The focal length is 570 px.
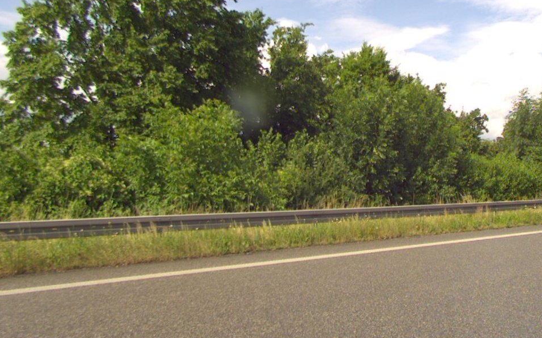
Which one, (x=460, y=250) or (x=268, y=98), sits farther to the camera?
(x=268, y=98)

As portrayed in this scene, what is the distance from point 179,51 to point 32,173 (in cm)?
806

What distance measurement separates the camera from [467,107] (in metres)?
38.4

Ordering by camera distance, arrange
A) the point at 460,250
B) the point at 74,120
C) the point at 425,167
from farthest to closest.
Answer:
the point at 74,120 → the point at 425,167 → the point at 460,250

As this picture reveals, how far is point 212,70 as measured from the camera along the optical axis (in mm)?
18979

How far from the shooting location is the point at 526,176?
23.5 metres

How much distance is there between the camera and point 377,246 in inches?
473

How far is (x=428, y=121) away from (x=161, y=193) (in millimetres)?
12070

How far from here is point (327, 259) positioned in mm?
10116

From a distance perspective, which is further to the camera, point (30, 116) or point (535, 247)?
point (30, 116)

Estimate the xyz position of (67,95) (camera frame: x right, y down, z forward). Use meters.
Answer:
(-7.70, -2.71, 22.19)

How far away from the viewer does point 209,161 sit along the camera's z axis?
14591 mm

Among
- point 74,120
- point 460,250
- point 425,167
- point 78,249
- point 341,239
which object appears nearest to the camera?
point 78,249

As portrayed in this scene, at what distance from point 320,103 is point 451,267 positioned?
15589 millimetres

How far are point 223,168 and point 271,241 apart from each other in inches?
127

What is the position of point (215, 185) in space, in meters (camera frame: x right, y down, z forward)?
(-1.38, 0.42, 14.52)

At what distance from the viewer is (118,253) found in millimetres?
9951

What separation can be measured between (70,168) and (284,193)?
19.3ft

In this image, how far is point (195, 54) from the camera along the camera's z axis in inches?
856

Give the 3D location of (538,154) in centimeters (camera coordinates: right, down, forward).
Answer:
(1288, -68, 2642)

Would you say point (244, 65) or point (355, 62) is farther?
point (355, 62)

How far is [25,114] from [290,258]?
14798 millimetres

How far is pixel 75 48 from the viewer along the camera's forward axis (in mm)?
19709
